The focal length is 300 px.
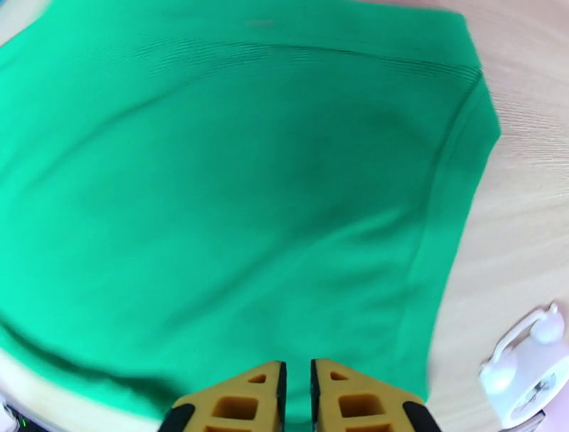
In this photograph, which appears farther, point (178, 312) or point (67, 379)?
point (67, 379)

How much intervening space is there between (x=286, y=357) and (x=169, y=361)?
2.99 inches

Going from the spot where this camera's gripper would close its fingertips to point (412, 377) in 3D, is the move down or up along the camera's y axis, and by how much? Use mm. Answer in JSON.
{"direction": "down", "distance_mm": 54}

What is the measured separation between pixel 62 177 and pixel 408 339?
0.218 meters

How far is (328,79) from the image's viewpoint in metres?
0.111

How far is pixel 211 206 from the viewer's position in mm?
128

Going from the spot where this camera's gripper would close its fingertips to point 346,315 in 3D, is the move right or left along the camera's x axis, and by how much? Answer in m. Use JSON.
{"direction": "right", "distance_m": 0.025}

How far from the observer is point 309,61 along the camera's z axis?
0.354 ft

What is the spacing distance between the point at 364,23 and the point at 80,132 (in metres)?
0.144

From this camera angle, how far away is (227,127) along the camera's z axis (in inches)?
4.60

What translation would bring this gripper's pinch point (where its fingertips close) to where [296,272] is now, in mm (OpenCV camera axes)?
(-1, -26, 50)

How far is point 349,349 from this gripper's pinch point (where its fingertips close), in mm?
76

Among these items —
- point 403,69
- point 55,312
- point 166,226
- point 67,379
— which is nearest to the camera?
point 403,69

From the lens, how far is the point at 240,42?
0.105 meters

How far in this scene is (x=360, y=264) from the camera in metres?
0.139

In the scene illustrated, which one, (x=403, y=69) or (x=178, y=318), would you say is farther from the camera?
(x=178, y=318)

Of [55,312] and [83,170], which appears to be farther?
[55,312]

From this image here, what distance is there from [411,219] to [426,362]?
0.102 m

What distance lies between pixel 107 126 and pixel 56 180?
0.164ft

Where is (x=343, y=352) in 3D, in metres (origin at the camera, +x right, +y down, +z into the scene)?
(0.028, 0.074, 0.158)

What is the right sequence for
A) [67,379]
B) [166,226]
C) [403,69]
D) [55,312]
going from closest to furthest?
[403,69]
[166,226]
[55,312]
[67,379]

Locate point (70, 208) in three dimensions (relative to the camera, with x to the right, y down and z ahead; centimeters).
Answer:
(-12.5, -0.8, 12.9)

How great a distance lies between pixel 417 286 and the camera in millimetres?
144

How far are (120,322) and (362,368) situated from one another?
152 mm

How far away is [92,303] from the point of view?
0.151 m

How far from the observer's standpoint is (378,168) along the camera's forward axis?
0.123 m

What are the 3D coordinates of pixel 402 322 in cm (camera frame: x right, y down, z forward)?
(6.0, 5.5, 15.1)
